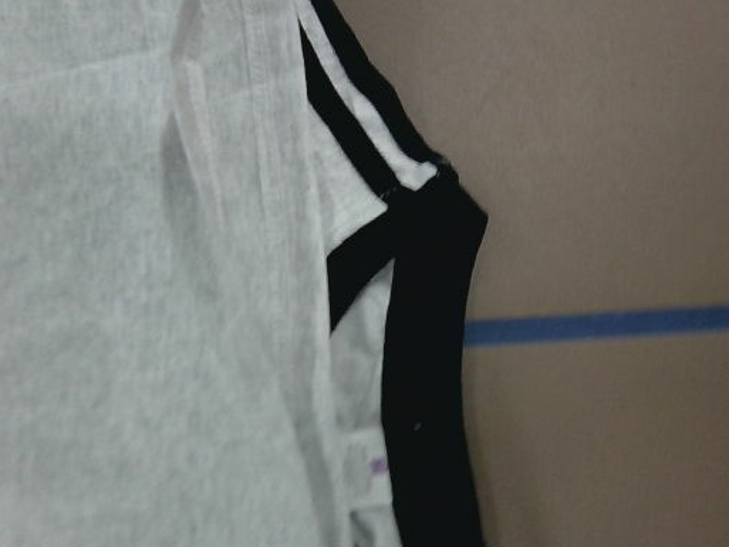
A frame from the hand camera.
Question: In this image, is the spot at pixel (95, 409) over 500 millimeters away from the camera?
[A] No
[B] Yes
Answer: A

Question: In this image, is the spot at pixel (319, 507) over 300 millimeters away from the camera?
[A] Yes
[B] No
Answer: B

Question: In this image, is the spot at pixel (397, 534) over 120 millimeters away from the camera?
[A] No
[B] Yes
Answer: B

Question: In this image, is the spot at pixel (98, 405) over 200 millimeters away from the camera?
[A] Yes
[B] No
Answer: A

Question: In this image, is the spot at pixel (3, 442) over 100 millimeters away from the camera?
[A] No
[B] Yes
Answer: B

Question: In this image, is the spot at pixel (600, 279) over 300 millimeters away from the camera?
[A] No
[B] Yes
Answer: A

